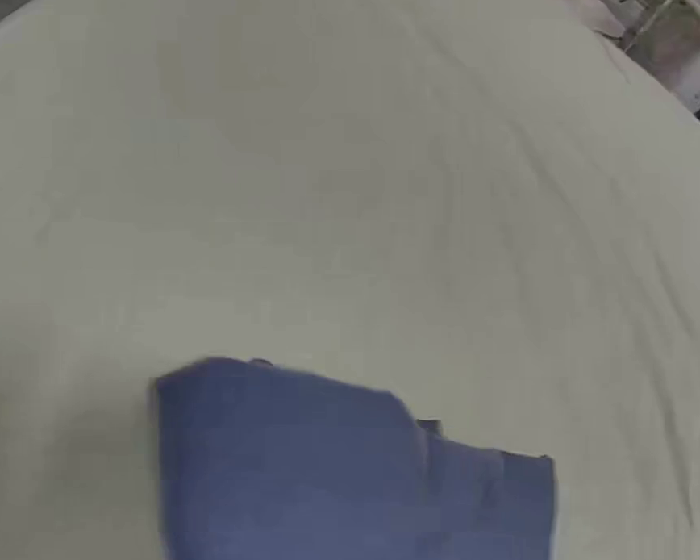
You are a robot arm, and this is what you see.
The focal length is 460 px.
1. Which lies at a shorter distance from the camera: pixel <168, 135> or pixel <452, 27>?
Pixel <168, 135>.
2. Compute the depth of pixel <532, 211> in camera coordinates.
35.7 centimeters.
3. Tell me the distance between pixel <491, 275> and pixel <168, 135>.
23.8 centimeters.
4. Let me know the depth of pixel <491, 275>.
30.7 centimeters.
